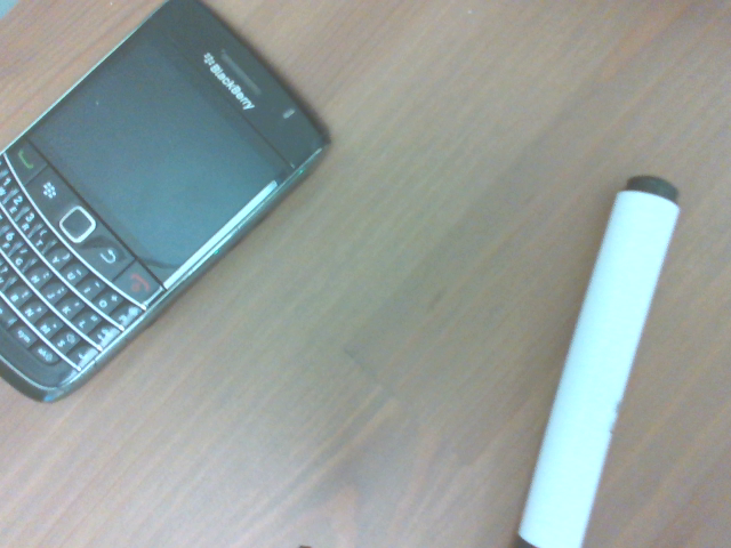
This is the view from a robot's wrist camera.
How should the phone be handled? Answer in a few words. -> Grip its sides gently; avoid pressing the screen.
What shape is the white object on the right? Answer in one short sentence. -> It is a long, thin cylinder.
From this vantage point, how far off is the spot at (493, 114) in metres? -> 0.220
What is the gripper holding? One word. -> Nothing
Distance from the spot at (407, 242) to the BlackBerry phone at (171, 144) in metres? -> 0.078
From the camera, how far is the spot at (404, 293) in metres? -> 0.214
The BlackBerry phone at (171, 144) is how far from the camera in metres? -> 0.212
